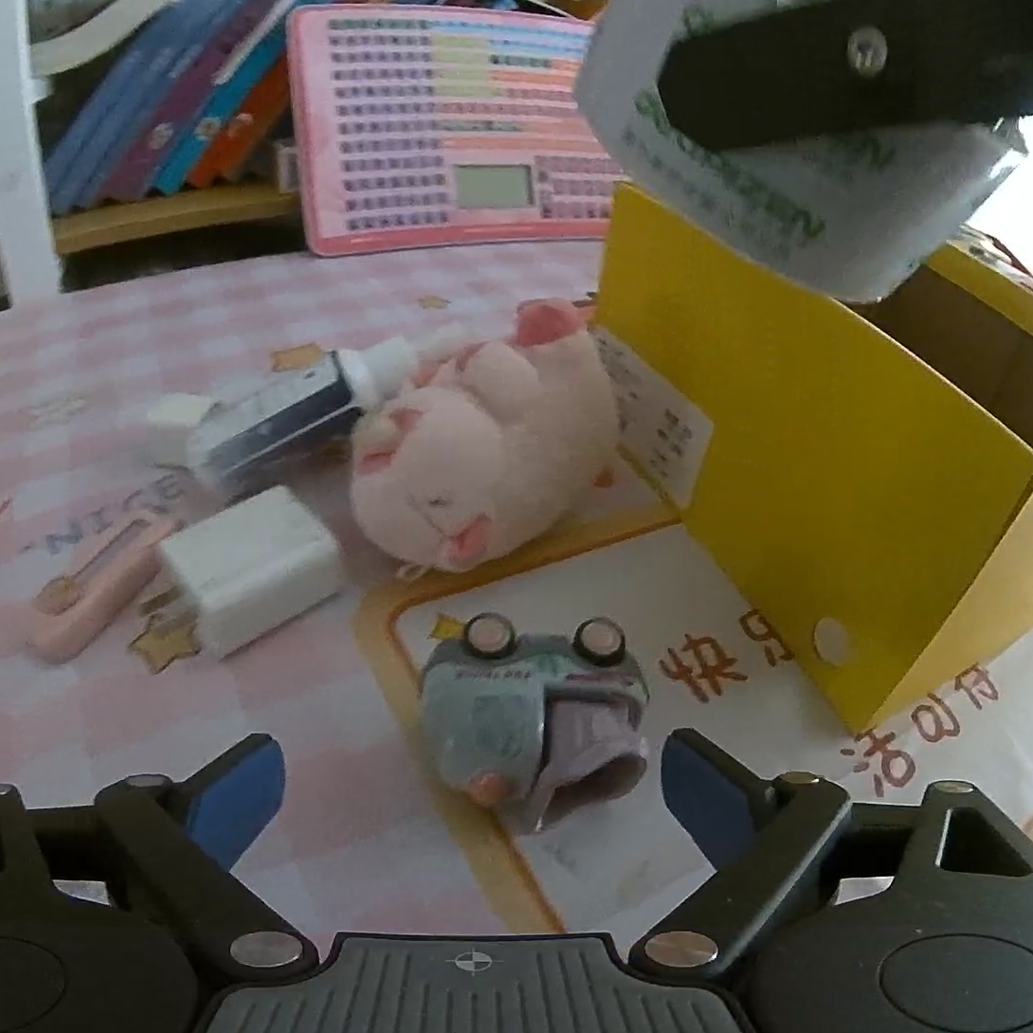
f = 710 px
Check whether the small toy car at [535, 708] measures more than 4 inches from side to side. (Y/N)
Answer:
N.
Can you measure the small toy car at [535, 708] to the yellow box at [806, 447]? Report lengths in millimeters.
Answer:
Roughly 128 millimeters.
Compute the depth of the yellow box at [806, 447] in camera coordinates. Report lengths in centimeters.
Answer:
Roughly 21.5 centimeters.
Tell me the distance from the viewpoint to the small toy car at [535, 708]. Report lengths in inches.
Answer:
Roughly 6.9 inches.
